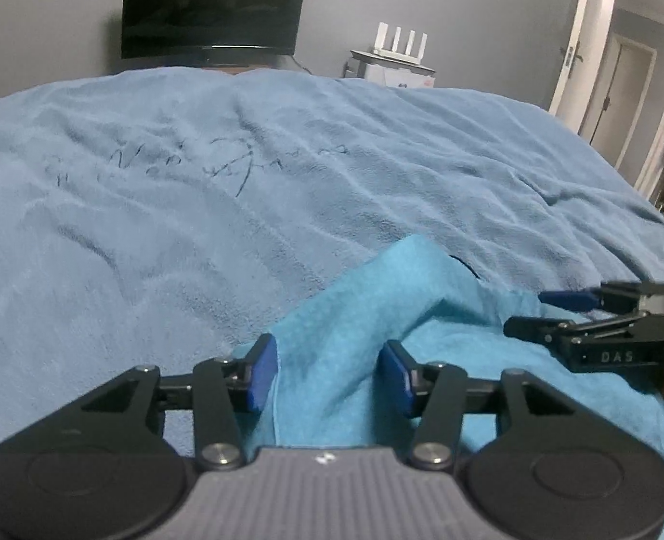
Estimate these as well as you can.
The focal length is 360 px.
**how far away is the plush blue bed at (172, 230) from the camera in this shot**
309 millimeters

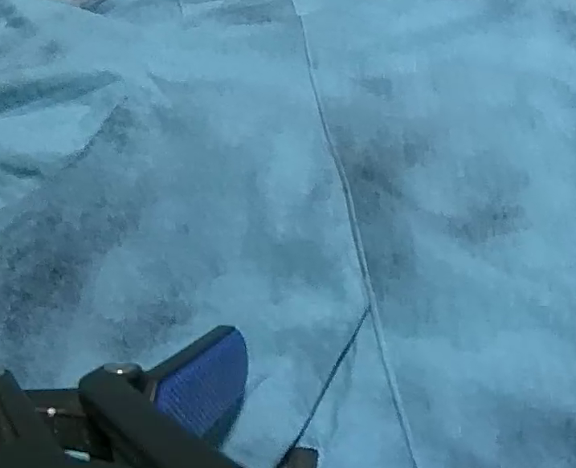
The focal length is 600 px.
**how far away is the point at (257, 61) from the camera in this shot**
302 millimeters

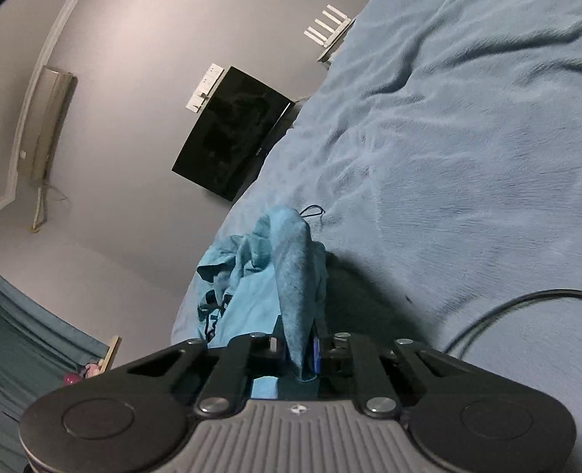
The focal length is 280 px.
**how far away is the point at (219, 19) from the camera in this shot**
1601 millimeters

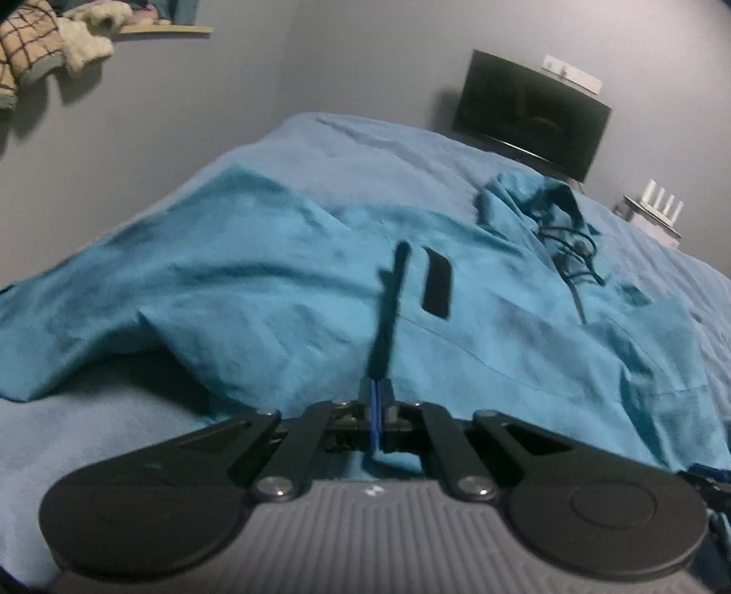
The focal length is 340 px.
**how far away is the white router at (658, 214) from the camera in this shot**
1595 millimeters

